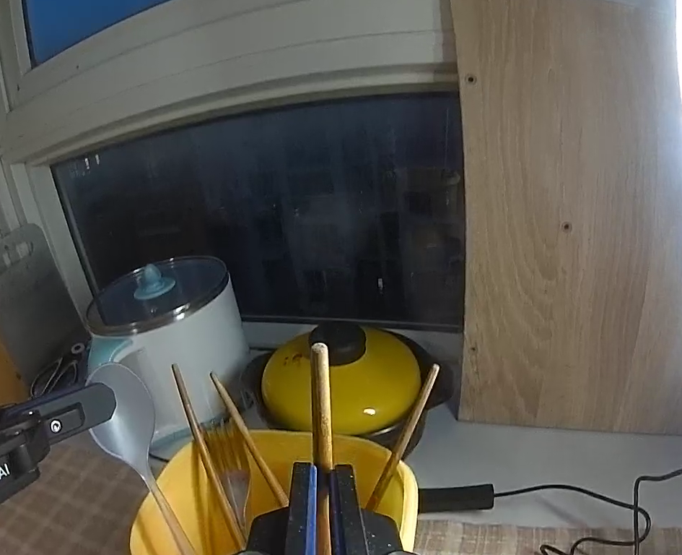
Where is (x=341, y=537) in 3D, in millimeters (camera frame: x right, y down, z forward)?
(1, 54, 82)

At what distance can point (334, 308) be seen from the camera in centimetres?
58.3

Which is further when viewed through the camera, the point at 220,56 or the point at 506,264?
the point at 220,56

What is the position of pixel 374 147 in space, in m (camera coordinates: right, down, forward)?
(0.038, -0.144, 0.477)

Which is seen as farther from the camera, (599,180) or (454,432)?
(454,432)

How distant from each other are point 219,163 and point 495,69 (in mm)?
347

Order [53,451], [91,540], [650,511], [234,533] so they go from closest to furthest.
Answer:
[234,533], [650,511], [91,540], [53,451]

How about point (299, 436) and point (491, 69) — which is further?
point (491, 69)

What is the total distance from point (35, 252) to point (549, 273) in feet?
2.299

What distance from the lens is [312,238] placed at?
21.59 inches

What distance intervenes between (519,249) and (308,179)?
0.847 feet

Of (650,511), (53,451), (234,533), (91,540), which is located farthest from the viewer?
(53,451)

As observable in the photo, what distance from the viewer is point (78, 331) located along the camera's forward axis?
66.7 centimetres

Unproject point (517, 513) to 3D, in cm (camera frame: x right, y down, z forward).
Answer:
(15.6, 19.4, 32.0)

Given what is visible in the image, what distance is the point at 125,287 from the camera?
481 millimetres

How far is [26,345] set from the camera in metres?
0.562

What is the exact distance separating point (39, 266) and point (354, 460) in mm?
618

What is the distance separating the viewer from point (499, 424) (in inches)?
16.69

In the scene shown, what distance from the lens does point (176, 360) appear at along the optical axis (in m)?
0.409

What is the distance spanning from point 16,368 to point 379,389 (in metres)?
0.560

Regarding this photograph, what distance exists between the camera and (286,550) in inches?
2.96

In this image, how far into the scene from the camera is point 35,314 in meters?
0.584

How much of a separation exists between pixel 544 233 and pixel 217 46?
1.172 feet
